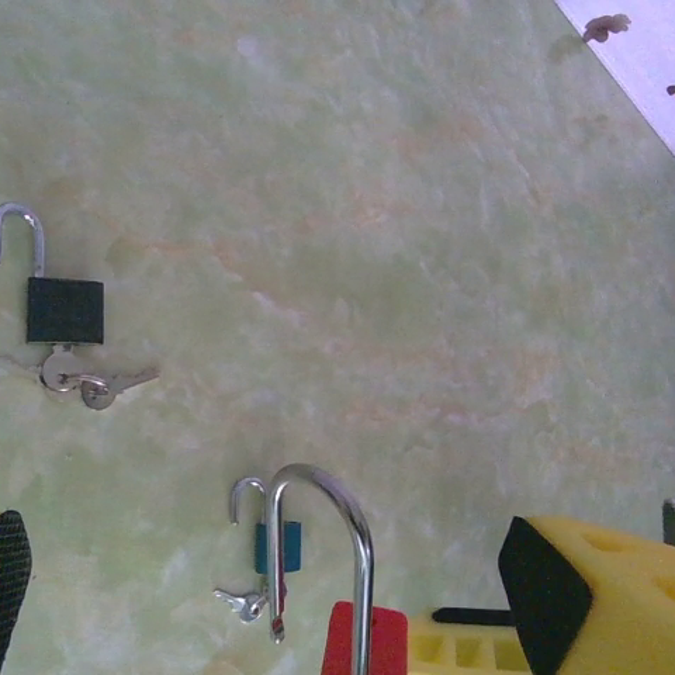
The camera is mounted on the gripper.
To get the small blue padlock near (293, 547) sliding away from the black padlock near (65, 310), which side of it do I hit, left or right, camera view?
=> left
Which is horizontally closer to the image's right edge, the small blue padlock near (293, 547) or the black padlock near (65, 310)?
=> the small blue padlock
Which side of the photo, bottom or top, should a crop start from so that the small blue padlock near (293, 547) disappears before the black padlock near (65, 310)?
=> bottom
